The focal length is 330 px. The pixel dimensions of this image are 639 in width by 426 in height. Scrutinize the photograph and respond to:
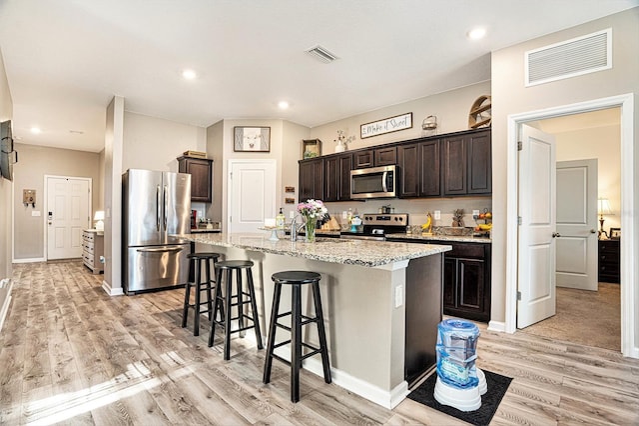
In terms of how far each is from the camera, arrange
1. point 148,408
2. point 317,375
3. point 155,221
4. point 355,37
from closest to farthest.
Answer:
1. point 148,408
2. point 317,375
3. point 355,37
4. point 155,221

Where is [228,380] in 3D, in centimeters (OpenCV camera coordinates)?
(-62, 113, 223)

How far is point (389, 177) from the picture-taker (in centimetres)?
460

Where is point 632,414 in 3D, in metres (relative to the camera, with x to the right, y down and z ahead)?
(1.78, 1.15, 1.88)

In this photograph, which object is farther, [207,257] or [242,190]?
[242,190]

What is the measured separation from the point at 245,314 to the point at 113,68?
317cm

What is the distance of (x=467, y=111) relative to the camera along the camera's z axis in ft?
13.9

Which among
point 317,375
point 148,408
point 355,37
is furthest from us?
point 355,37

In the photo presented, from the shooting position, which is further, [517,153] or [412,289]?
[517,153]

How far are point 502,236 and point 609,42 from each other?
71.5 inches

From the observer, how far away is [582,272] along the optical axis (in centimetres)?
516

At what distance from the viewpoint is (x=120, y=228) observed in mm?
4812

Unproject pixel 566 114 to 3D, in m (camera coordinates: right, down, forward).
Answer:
(2.19, -0.87, 2.92)

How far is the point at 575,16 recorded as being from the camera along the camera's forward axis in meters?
2.73

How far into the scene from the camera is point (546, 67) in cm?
301

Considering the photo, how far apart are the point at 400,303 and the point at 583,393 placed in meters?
1.32

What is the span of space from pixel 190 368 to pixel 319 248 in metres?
1.30

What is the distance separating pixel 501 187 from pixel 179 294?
4.34 m

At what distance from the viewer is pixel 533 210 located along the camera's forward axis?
3.38 m

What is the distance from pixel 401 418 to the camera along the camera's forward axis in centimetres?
183

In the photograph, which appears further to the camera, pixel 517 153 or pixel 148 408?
pixel 517 153

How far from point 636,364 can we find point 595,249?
10.7 ft

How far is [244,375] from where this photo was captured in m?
2.30
